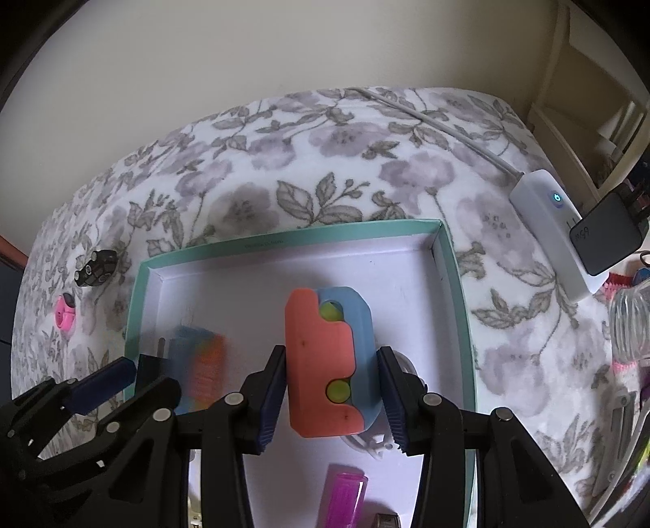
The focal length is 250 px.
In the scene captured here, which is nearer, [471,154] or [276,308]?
[276,308]

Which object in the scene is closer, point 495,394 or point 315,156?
point 495,394

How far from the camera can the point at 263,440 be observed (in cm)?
6.9

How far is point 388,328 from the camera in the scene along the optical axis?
151 millimetres

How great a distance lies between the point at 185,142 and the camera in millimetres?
266

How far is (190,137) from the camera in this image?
268 millimetres

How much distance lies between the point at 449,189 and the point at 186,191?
260mm

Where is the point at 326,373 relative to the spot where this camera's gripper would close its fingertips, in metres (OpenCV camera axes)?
(-0.002, 0.001, -0.027)

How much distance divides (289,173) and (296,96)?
0.528ft

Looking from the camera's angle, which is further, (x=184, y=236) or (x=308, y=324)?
(x=184, y=236)

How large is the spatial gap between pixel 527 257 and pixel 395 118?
7.63 inches

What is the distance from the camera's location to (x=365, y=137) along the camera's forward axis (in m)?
0.214

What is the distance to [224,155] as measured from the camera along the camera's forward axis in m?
0.235

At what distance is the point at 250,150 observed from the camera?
23.0 cm

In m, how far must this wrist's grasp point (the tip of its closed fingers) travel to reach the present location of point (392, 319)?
0.048

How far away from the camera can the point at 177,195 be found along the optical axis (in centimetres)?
22.5

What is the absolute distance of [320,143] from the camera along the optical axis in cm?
21.8

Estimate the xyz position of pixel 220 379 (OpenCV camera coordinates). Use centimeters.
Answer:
(-7.5, 6.4, 15.3)

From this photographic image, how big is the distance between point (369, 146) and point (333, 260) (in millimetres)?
126

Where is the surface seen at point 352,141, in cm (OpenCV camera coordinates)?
(2.2, -14.1, 21.4)

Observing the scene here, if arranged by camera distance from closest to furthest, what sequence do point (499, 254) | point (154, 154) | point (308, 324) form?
point (308, 324) → point (499, 254) → point (154, 154)

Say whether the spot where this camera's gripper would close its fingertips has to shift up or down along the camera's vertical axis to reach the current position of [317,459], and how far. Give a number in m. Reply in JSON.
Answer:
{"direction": "down", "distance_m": 0.071}

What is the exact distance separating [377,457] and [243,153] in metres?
0.294

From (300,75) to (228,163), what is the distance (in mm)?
176

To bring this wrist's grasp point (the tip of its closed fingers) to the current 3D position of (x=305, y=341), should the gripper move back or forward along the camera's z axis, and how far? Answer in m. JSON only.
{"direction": "back", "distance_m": 0.021}

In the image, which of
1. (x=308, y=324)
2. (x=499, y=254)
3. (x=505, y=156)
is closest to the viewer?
(x=308, y=324)

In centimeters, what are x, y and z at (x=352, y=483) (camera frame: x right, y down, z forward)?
(1.3, 11.5, 11.2)
